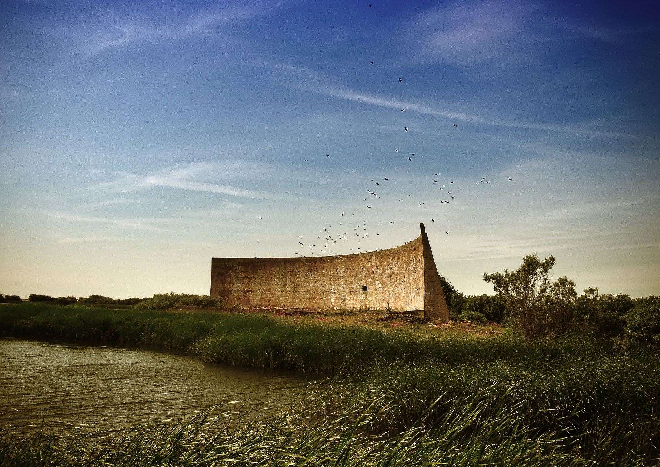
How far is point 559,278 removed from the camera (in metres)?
17.1

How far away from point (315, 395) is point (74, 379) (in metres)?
6.46

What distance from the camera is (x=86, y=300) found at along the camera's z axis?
3139 cm

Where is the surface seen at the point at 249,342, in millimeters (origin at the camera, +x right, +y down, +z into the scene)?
(-2539, 3432, 13578)

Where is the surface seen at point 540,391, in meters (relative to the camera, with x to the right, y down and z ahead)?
(3.77, 2.83, 7.75)

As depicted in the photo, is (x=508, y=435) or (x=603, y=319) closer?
(x=508, y=435)

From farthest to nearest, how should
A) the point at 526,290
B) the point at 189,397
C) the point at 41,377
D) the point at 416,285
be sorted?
the point at 416,285, the point at 526,290, the point at 41,377, the point at 189,397

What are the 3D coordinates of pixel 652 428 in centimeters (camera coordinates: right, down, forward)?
(519, 314, 696)

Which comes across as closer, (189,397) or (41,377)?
(189,397)

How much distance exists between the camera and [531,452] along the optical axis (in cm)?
449

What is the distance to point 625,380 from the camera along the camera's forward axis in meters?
8.12

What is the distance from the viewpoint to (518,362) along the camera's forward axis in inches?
392

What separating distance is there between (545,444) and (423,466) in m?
2.57

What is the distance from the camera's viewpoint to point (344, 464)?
3486 mm

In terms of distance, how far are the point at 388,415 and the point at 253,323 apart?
10345 mm

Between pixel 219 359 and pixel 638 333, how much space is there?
13627 millimetres

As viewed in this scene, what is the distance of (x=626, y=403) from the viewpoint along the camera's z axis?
7688 millimetres

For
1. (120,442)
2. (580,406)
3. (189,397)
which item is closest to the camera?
(120,442)

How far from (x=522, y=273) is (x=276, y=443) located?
14821 millimetres

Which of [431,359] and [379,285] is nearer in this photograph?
[431,359]

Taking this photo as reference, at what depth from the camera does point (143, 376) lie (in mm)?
11289

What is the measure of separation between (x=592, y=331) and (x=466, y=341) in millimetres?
5989

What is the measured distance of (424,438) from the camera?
13.2 feet
